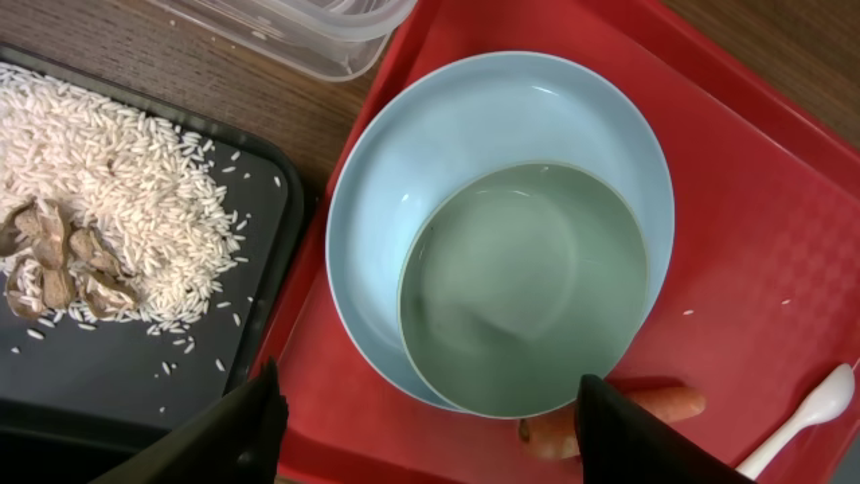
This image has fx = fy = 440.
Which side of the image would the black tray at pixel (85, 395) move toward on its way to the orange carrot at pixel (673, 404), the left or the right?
right
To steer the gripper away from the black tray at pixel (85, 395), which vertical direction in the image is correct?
up
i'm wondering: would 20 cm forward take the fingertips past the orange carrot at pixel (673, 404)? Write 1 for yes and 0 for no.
1
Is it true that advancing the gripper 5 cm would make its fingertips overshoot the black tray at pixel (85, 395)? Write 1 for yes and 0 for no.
0
